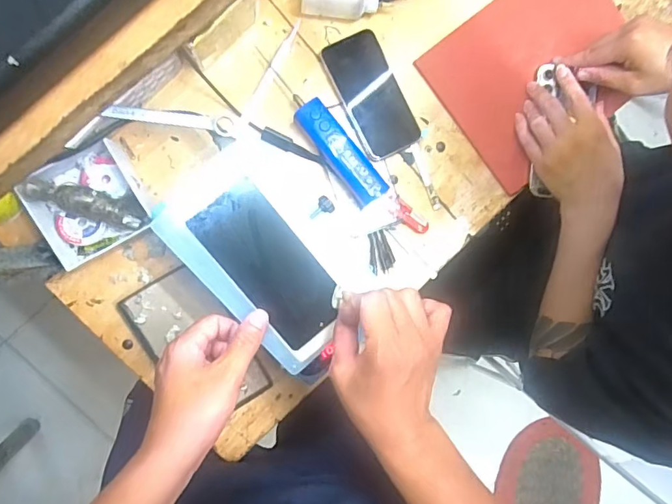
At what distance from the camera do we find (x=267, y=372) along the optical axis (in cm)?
57.9

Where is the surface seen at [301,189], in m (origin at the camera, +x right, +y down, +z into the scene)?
(-0.039, -0.071, 0.550)

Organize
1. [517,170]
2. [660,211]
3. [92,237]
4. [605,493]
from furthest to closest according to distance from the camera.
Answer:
[605,493] > [517,170] > [92,237] > [660,211]

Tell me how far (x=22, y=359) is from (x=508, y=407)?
4.256 feet

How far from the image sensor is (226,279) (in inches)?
16.98

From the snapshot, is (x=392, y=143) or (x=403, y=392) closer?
(x=403, y=392)

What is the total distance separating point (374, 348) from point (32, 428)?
1.200 m

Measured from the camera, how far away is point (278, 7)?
1.790 ft

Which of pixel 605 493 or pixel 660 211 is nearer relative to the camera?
pixel 660 211

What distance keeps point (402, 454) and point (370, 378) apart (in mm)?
65

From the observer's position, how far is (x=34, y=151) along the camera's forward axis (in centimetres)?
16.5

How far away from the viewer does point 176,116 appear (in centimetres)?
48.8

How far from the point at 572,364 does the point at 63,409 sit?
1.282 metres

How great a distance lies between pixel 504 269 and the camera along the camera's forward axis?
2.507ft

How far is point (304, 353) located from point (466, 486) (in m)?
0.174

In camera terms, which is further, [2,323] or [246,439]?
[2,323]

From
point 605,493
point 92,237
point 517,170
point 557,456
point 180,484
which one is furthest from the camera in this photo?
point 605,493

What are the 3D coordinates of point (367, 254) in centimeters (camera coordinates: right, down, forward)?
(3.8, 0.4, 57.3)

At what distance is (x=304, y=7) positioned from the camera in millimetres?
534

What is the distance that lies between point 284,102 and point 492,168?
26.4 centimetres

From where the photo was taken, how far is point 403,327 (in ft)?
1.255

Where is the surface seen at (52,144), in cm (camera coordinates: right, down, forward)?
(-9.8, -3.7, 17.0)

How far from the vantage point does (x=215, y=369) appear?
39.0 centimetres
